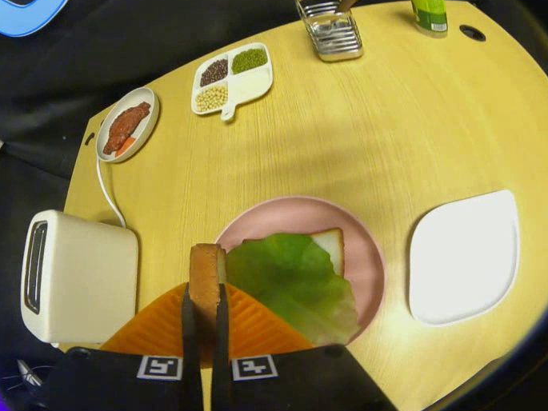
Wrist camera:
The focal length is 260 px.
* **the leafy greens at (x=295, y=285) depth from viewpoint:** 24.4 centimetres.
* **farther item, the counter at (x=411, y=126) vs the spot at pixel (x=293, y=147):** The spot at pixel (x=293, y=147).
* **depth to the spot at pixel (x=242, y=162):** 35.7 centimetres.
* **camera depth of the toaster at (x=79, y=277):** 26.0 centimetres.
